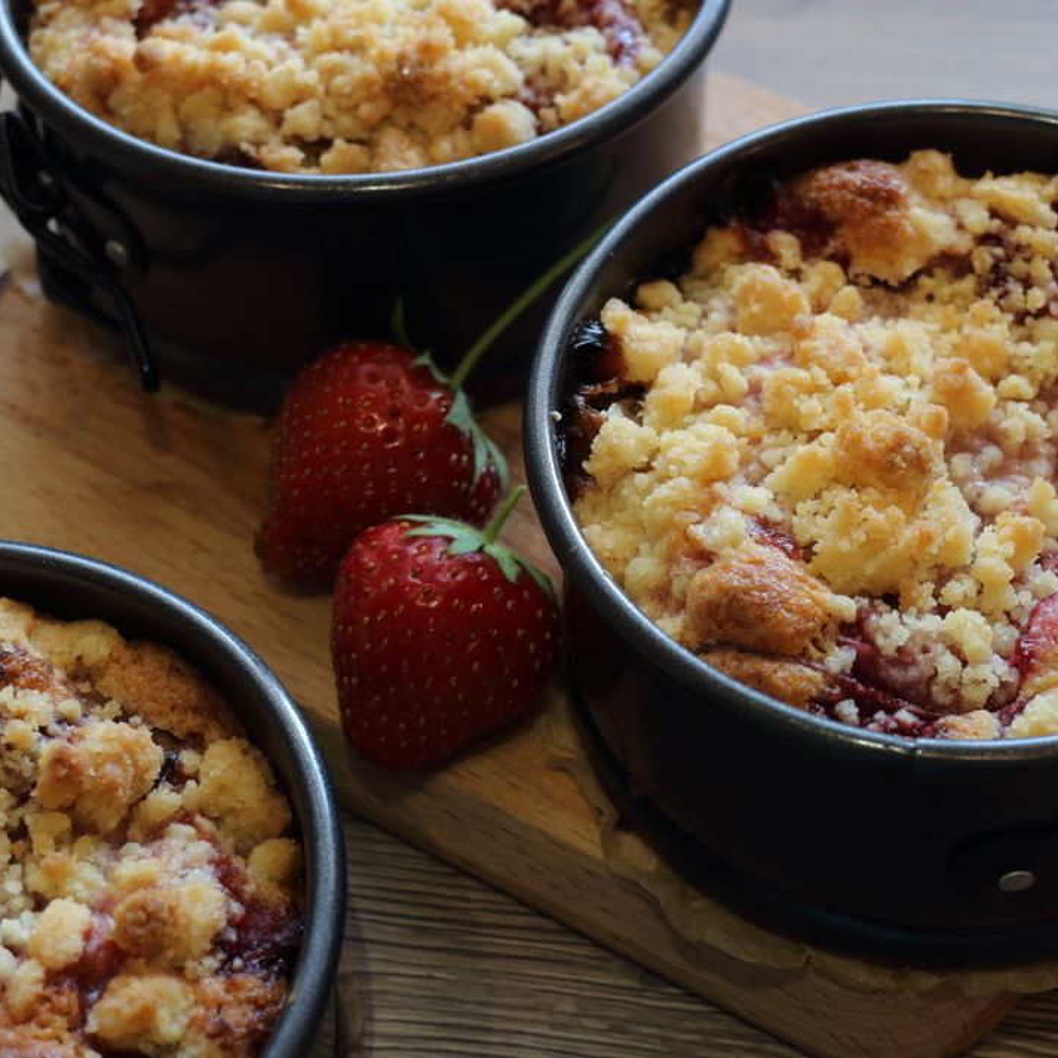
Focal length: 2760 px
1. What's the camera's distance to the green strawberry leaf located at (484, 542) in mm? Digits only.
388
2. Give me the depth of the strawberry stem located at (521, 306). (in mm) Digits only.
406
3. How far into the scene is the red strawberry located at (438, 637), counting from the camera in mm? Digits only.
380
